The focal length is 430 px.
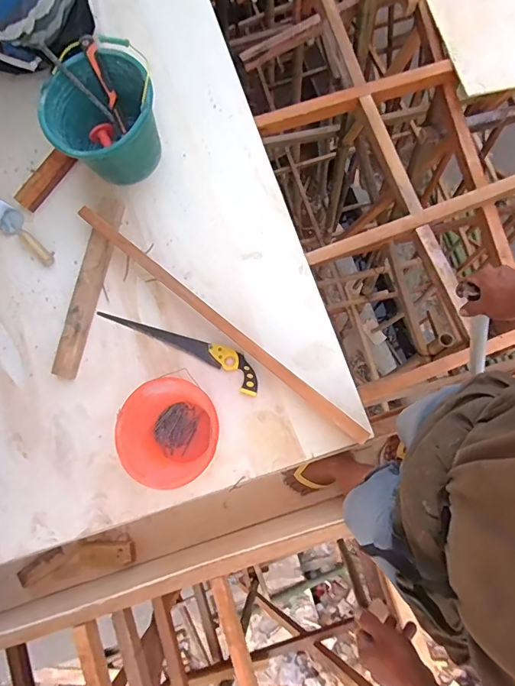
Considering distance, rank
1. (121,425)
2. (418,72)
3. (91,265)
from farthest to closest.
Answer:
(418,72), (91,265), (121,425)

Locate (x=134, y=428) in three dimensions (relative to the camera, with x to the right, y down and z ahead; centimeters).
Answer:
(-29.0, 20.1, 101.3)

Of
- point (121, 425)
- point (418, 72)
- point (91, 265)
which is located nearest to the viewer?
point (121, 425)

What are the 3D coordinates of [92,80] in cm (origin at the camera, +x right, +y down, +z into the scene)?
(-44.6, -71.1, 116.2)

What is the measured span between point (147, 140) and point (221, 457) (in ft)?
2.927

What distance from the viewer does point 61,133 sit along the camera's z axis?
1163 mm

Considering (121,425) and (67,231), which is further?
(67,231)

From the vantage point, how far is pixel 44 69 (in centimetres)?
134.7

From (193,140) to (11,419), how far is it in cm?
98.4

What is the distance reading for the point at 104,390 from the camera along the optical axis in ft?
3.899

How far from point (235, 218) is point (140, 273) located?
32.3cm

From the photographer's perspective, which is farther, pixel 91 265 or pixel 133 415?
pixel 91 265

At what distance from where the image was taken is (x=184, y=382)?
100.9cm

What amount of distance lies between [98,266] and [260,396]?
0.600 metres

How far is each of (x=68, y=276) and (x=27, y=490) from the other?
0.608m

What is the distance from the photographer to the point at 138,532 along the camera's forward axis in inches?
54.74

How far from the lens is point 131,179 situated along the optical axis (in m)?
1.251

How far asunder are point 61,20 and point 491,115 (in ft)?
4.926

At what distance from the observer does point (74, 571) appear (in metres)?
1.359

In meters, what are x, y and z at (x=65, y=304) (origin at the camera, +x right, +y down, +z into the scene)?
(-0.570, -0.114, 1.273)

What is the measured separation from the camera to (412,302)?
261.8 centimetres

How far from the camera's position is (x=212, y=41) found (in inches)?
55.50
